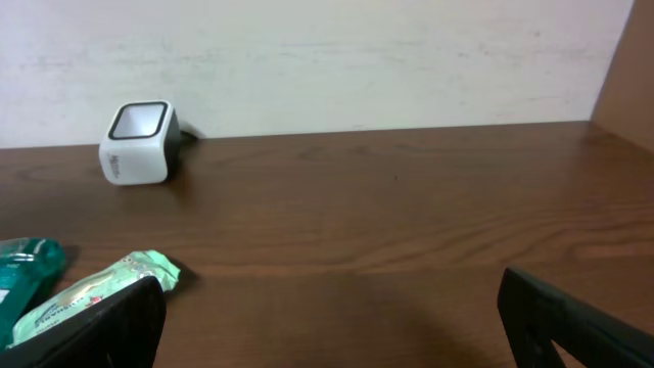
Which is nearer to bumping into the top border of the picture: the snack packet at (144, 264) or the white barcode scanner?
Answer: The white barcode scanner
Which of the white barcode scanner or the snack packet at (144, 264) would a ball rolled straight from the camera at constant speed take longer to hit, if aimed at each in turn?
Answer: The white barcode scanner
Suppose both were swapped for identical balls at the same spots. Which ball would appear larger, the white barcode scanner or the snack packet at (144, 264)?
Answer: The snack packet
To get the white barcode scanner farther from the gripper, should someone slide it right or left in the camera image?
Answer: Left
